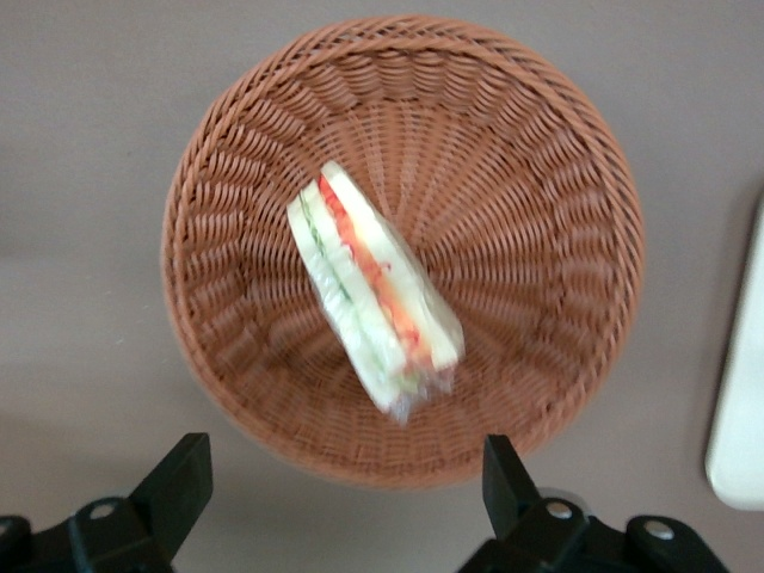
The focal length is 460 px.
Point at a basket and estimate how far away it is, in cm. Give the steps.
Position in the image: (560, 192)
Edge pixels: (163, 227), (640, 274)
Span in the image = sqrt((640 - 163)**2 + (274 - 227)**2) = 479 px
Actual span ~ 28.4 cm
Distance from the camera = focal length * actual span / span in the image = 460 * 28.4 / 479 = 27.3 cm
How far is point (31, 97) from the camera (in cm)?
30.7
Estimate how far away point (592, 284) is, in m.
0.295
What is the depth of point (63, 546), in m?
0.097
